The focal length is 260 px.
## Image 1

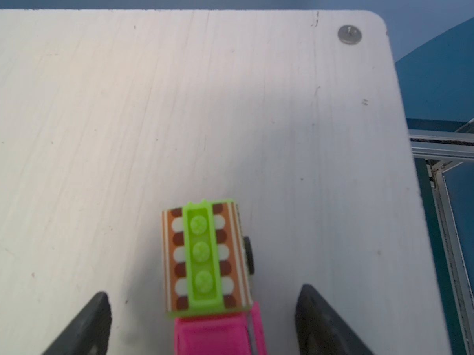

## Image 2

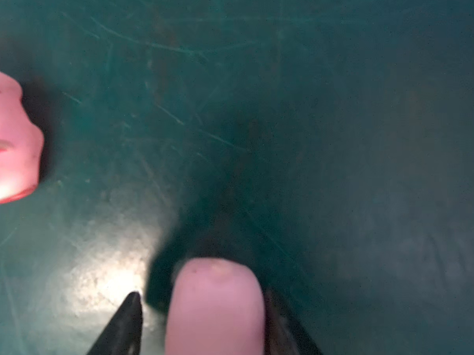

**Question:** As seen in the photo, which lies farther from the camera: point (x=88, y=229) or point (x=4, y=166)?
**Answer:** point (x=88, y=229)

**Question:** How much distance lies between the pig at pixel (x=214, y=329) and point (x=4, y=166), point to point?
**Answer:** 8.1 centimetres

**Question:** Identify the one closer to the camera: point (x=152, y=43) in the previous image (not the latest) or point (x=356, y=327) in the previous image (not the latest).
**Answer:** point (x=356, y=327) in the previous image (not the latest)

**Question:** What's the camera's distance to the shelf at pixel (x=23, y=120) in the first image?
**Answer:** 12.9 centimetres

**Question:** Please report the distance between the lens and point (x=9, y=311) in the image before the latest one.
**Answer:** 9.9 centimetres

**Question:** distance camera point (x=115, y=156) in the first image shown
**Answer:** 12.4 centimetres

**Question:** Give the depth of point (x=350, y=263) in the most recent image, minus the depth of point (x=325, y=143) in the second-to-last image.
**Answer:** -2.7 centimetres

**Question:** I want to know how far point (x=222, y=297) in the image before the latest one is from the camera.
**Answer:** 7.5 centimetres

